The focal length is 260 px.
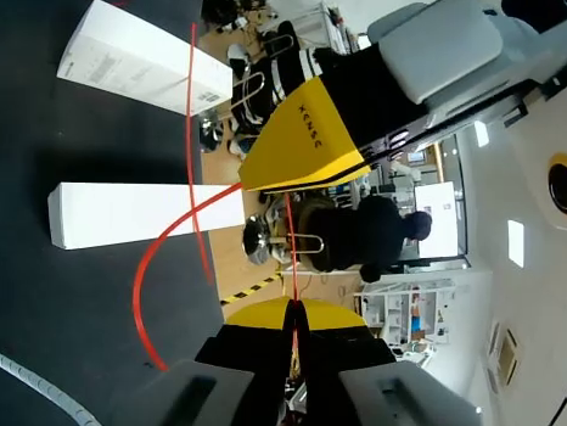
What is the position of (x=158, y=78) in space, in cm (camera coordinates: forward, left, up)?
(29.5, 18.0, 18.4)

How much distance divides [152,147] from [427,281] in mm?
4737

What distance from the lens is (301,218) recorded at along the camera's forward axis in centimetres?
163.3

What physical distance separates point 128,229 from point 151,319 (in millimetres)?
195

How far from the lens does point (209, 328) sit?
45.2cm

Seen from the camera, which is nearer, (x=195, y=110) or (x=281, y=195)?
(x=195, y=110)

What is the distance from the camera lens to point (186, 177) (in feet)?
1.450

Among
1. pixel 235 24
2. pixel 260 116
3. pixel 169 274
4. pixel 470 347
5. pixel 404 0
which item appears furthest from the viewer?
pixel 470 347

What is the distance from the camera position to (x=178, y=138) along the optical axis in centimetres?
42.4

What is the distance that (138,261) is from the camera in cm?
34.1

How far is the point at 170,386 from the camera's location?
0.149 ft

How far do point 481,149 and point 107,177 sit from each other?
5148 mm

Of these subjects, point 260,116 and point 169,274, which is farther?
point 260,116

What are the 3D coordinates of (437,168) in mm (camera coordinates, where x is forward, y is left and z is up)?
(4947, -3444, 933)

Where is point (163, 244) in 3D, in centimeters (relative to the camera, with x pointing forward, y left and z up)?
(38.7, 19.6, -5.4)

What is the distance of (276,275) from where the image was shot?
2123 mm

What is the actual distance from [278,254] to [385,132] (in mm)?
2067

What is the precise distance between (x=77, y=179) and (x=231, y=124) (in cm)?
160.3

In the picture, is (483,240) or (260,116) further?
(483,240)

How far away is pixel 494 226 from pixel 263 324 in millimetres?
4752

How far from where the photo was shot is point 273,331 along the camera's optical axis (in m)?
0.076

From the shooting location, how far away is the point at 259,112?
1.103 meters

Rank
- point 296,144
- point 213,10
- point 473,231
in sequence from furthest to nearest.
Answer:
point 473,231 > point 213,10 > point 296,144
